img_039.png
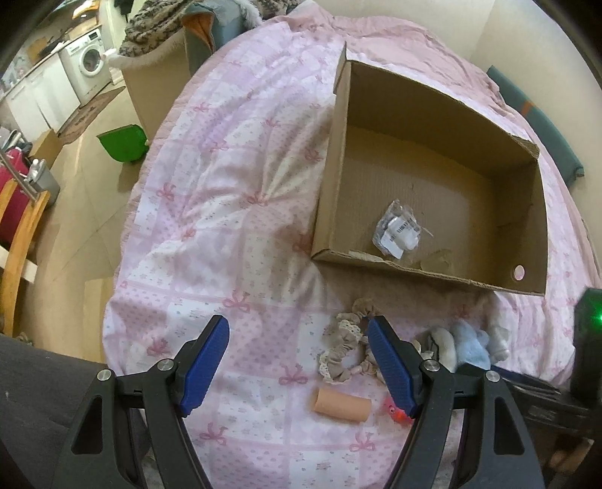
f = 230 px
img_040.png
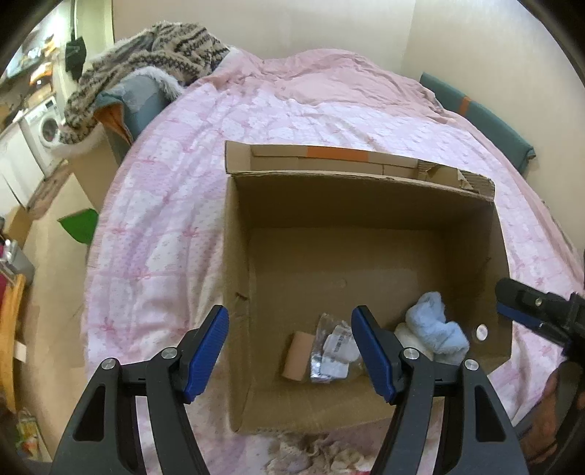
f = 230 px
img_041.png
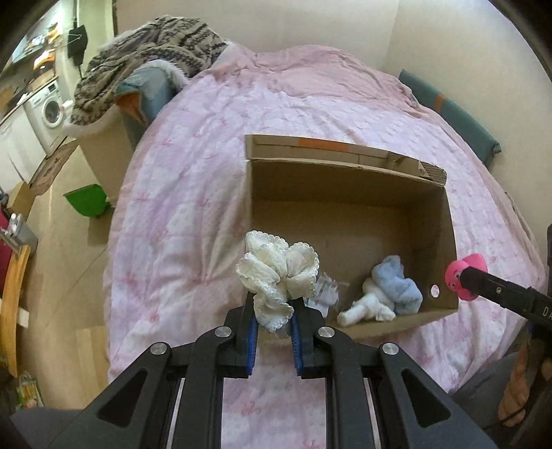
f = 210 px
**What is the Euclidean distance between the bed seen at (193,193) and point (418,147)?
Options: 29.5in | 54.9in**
29.5in

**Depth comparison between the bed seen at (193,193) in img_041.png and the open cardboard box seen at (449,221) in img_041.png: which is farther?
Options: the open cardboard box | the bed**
the bed

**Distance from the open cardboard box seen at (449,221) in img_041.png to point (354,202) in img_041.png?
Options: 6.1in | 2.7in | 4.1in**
6.1in

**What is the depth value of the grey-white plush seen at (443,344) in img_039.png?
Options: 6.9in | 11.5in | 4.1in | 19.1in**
6.9in

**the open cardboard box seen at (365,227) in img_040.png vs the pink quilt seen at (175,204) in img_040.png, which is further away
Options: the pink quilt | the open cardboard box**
the pink quilt

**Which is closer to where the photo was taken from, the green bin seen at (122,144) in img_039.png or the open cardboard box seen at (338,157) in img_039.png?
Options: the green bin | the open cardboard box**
the open cardboard box

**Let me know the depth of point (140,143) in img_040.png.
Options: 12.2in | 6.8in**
12.2in

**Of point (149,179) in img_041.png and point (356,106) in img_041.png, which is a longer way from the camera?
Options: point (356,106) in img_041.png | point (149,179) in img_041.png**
point (356,106) in img_041.png

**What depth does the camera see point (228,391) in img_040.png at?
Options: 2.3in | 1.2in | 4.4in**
4.4in

